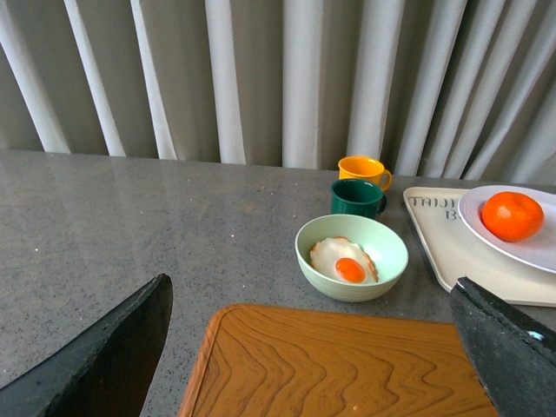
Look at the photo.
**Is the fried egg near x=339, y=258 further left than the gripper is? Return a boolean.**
false

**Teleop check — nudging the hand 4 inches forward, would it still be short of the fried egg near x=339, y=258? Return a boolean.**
true

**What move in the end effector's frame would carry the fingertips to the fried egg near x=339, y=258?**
right: 2.6 inches, down: 7.5 inches, forward: 10.3 inches

